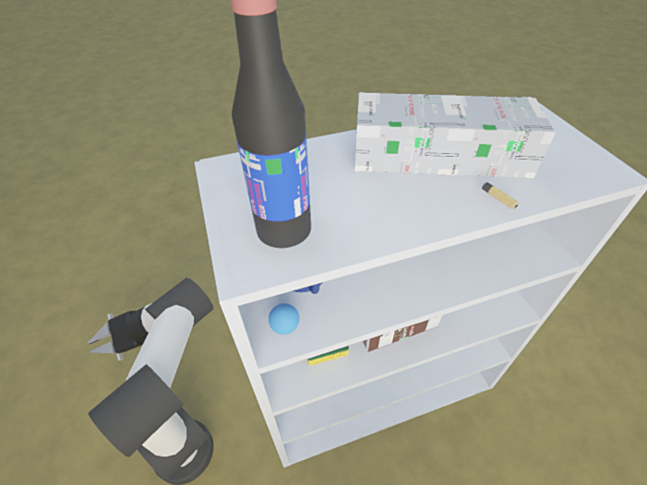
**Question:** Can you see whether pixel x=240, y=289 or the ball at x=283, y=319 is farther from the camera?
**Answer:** The ball at x=283, y=319, it's more distant.

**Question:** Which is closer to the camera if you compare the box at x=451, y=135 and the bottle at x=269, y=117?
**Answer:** The bottle is nearer the lens.

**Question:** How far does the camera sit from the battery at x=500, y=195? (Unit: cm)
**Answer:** Approximately 43.7 centimeters.

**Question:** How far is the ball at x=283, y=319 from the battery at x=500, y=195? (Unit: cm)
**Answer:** About 29.5 centimeters.

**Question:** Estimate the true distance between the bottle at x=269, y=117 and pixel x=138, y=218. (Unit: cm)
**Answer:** approx 121.3 centimeters

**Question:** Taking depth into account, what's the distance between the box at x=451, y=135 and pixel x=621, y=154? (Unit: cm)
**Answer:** The distance is about 156.6 centimeters.

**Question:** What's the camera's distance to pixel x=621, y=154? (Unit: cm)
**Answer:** Close to 155.3 centimeters.

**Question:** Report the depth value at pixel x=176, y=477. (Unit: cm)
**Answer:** That's 79.3 centimeters.

